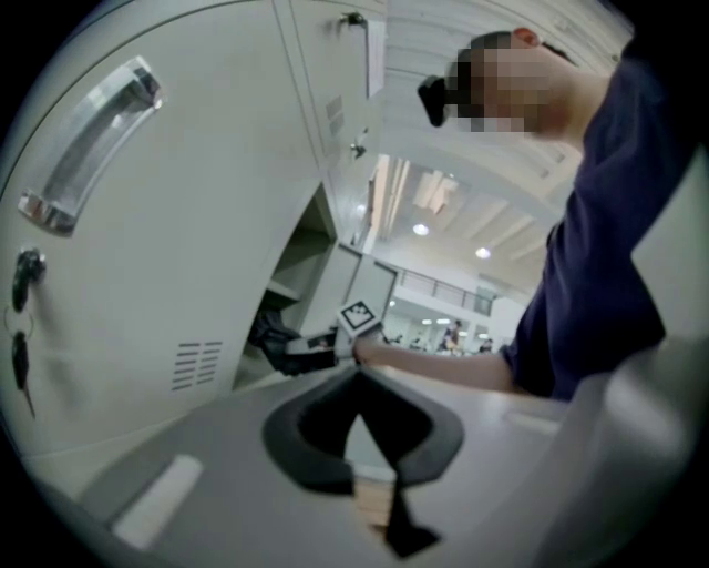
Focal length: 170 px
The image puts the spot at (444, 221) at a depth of 524 cm.
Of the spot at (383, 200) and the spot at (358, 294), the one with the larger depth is the spot at (383, 200).
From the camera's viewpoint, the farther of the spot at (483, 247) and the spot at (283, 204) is the spot at (483, 247).
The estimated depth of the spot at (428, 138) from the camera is 113 cm.
